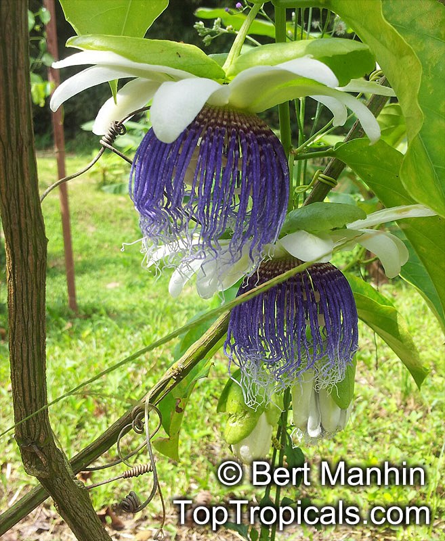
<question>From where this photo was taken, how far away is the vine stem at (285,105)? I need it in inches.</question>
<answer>13.1</answer>
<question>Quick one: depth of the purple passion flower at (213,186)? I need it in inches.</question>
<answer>12.1</answer>
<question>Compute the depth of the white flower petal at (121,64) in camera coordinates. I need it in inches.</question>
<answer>10.9</answer>
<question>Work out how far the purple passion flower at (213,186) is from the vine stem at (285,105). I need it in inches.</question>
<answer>1.9</answer>
